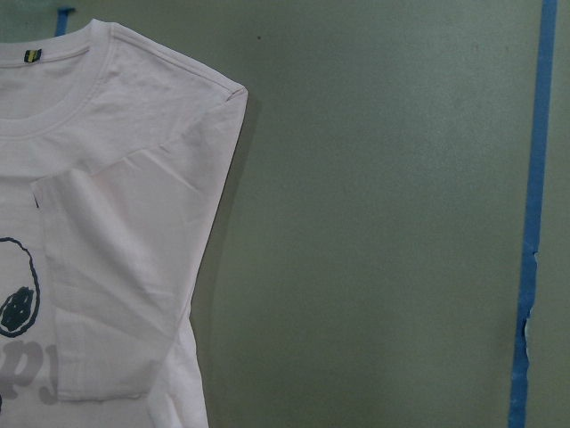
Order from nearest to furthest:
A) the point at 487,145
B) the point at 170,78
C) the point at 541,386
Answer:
the point at 541,386 < the point at 487,145 < the point at 170,78

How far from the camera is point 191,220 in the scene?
31.8 centimetres

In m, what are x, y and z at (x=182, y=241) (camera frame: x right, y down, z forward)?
(-0.080, 0.022, 0.316)

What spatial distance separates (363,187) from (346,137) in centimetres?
4.1

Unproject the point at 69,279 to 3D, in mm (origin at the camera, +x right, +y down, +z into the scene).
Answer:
(-172, 53, 325)

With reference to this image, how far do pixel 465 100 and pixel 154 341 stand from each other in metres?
0.288

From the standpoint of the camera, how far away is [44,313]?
0.324 meters

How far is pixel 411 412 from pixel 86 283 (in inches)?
10.06

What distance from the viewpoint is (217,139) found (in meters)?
0.326

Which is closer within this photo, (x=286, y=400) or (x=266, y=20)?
(x=286, y=400)

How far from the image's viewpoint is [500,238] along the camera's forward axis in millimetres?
281

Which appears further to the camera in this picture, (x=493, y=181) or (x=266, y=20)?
(x=266, y=20)

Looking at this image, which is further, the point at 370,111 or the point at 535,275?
the point at 370,111

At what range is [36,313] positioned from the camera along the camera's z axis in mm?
326

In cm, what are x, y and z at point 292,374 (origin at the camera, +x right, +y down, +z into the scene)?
(0.4, 11.3, 28.9)

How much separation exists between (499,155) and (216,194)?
208 mm

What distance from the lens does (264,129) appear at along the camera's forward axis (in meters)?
0.324

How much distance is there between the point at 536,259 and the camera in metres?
0.275

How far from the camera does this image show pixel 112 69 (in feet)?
1.162

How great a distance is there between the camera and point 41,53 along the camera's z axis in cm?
36.9

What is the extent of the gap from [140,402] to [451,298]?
235 mm

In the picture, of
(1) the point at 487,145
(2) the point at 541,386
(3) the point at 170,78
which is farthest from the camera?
(3) the point at 170,78

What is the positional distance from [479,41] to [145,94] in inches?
10.49
